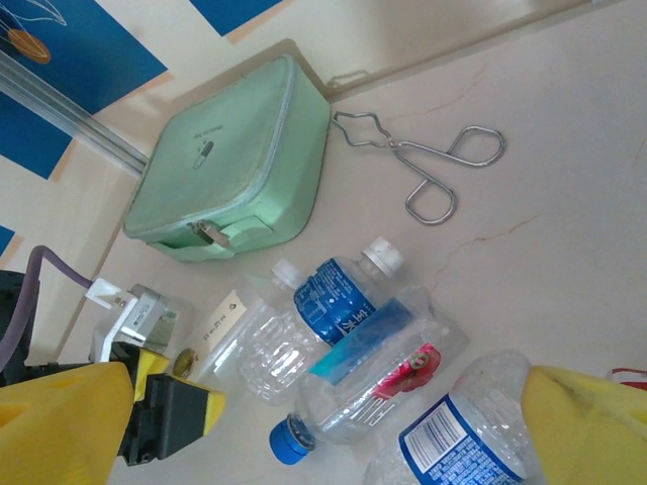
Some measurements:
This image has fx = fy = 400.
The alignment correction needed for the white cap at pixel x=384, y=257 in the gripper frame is 1.8 in to the right and 3.1 in down.
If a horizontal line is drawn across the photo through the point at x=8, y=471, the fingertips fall above it.
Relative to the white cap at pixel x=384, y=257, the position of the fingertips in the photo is lower.
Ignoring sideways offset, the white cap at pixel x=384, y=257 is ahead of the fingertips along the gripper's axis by 8.1 in.
